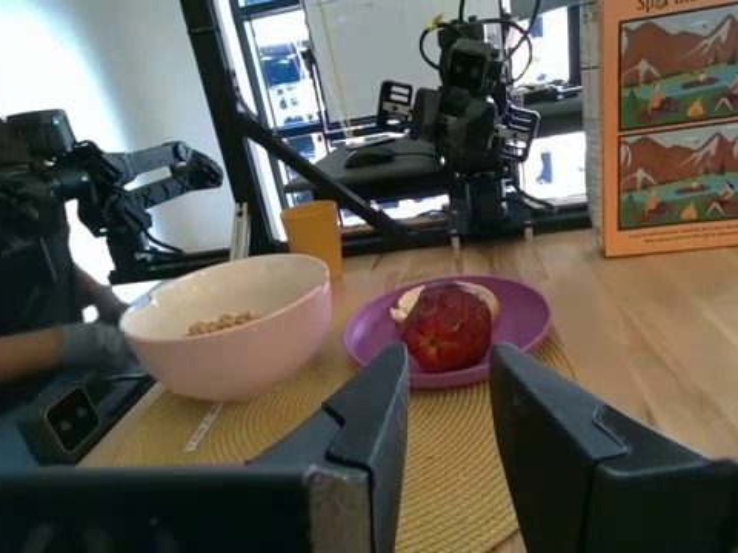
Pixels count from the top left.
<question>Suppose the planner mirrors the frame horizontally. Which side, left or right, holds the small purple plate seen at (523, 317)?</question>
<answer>left</answer>
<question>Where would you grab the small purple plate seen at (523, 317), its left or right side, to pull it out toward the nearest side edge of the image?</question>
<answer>right</answer>
